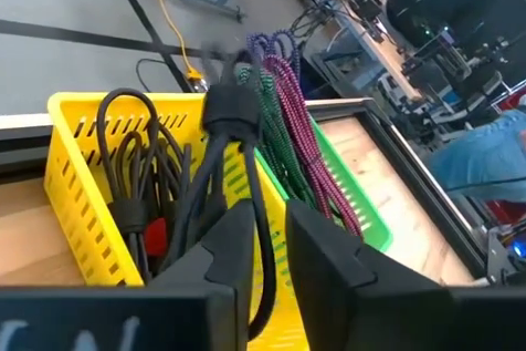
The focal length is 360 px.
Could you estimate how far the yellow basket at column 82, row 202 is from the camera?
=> Approximately 14.3cm.
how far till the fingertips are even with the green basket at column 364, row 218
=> Approximately 16.6cm.
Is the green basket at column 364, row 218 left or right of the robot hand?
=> Right.
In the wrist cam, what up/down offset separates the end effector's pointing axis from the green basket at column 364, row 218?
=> Down: 9.6cm.
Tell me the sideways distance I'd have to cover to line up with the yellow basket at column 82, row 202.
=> Left: 7.3cm.
